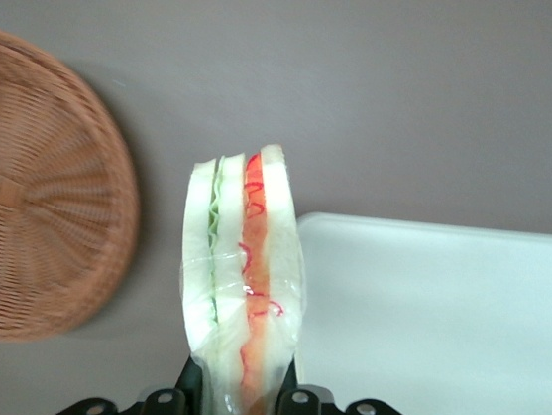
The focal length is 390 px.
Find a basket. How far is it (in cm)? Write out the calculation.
Position in the image: (47, 196)
Edge pixels: (46, 53), (46, 336)
Apparent span = 336 - 53 = 283 px
True span ≈ 26.6 cm
Depth = focal length · true span / apparent span = 390 · 26.6 / 283 = 36.7 cm
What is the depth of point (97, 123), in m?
0.34
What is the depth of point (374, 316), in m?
0.42
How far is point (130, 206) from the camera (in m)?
0.35
